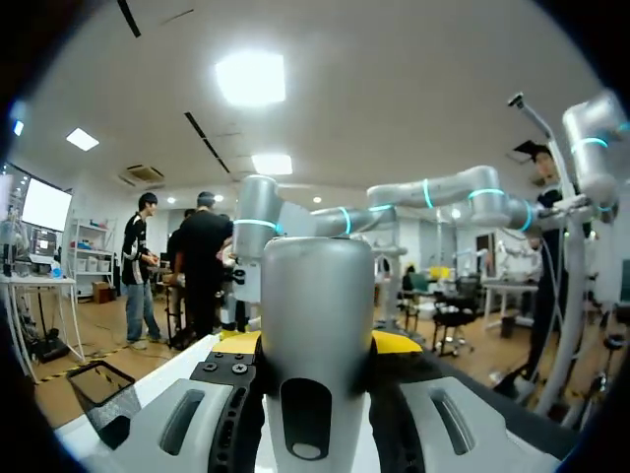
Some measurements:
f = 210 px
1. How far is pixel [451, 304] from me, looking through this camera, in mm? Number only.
1894
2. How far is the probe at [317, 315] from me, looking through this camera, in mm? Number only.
72
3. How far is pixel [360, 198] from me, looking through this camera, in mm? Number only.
4536
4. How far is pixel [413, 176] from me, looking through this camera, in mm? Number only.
3387
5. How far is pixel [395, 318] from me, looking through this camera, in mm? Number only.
2098
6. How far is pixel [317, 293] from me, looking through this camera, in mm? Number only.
72
